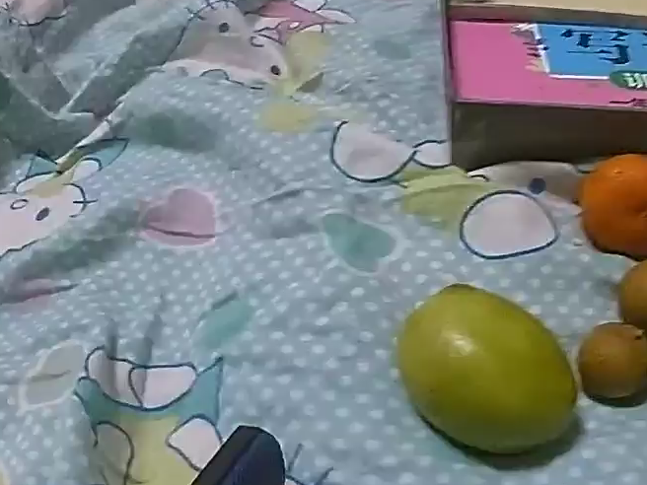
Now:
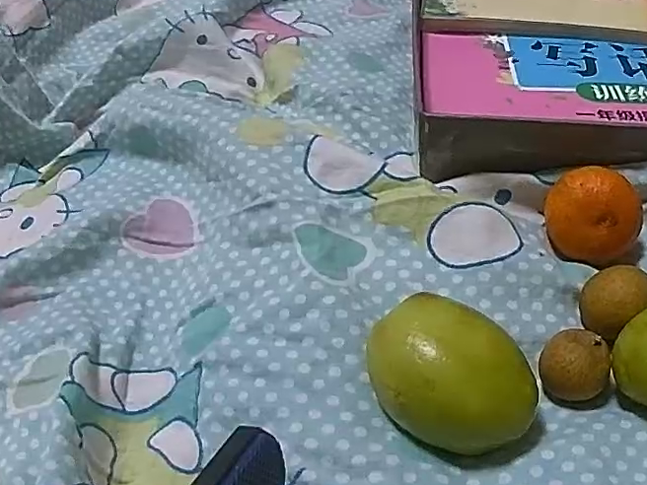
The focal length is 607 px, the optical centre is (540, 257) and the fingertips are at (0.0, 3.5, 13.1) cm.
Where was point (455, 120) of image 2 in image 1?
[487, 106]
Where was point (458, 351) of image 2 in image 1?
[494, 345]
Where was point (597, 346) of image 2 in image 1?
[637, 340]
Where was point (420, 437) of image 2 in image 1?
[453, 436]
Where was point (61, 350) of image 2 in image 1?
[76, 345]
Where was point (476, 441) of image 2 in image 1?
[512, 439]
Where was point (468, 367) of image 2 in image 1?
[504, 362]
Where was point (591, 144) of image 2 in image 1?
[627, 132]
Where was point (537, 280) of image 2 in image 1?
[573, 271]
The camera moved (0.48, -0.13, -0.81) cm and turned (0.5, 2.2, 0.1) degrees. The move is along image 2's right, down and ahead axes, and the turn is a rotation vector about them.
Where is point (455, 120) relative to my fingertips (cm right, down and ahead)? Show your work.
Same point in image 1: (487, 106)
Lens distortion: small
Without the rotation = (487, 106) rotated by (-0.5, -2.2, -0.1) degrees = (463, 111)
Shift in y = 111 − 120 = -9 px, too small to triangulate
Depth ≈ 22.5 cm
Right of the camera ≈ -3.3 cm
Down from the camera ≈ -5.2 cm
Offset = (right, down, depth) − fingertips = (-3.3, -5.2, 22.5) − (0.0, 3.5, 13.1) = (-3.3, -8.7, 9.4) cm
Between the fingers? no
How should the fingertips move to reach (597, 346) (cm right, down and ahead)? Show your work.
Same point in image 1: (637, 340)
Lens distortion: too large to triangulate
Depth ≈ 19.0 cm
Right of the camera = (x − centre x) × depth / focal length = (597 − 540) × 19.0 / 607 = 1.8 cm
Down from the camera = (y − centre y) × depth / focal length = (346 − 257) × 19.0 / 607 = 2.8 cm
Offset = (right, down, depth) − fingertips = (1.8, 2.8, 19.0) − (0.0, 3.5, 13.1) = (1.8, -0.7, 5.9) cm
Between the fingers? no
